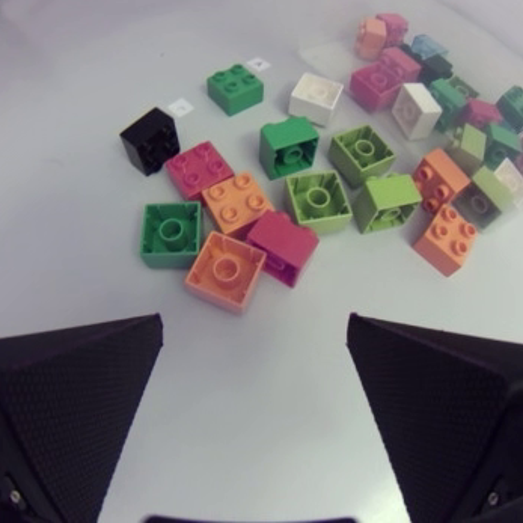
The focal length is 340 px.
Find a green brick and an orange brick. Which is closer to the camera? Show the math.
Green brick: pixel (235, 85), depth ≈ 23.4 cm
Orange brick: pixel (225, 270), depth ≈ 17.6 cm
Compare the depths: 17.6 < 23.4
Answer: orange brick
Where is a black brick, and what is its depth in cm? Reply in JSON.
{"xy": [149, 139], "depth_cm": 19.8}
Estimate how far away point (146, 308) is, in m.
0.182
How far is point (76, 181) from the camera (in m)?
0.219
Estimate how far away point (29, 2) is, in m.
0.392
